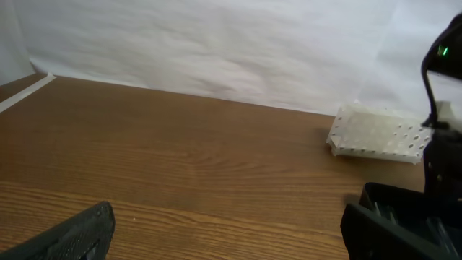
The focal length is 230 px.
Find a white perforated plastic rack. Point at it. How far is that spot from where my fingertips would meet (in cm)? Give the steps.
Where the fingertips would meet: at (227, 217), depth ≈ 9.7 cm
White perforated plastic rack: at (379, 133), depth ≈ 43.9 cm
Forward = object depth - fingertip depth = 43.9 - 9.7 = 34.2 cm
Right of the fingertips ≈ 28.9 cm
Down from the fingertips ≈ -3.0 cm
Total distance = √(forward² + right² + down²) = √(34.2² + 28.9² + (-3.0)²) = 44.9 cm
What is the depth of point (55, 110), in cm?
47.6
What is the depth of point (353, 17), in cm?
50.6
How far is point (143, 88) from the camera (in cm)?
62.5
